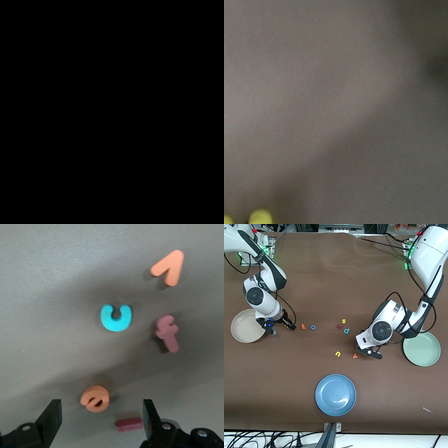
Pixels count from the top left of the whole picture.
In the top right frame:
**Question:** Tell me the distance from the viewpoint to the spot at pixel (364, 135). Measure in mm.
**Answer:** 154 millimetres.

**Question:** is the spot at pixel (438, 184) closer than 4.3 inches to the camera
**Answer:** No.

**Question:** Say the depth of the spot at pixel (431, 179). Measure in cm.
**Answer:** 16.1 centimetres.

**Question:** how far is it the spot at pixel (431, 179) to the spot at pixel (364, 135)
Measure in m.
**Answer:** 0.029 metres.

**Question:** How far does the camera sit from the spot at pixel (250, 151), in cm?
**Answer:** 15.0 centimetres.

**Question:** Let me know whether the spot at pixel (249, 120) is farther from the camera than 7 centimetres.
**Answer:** Yes.

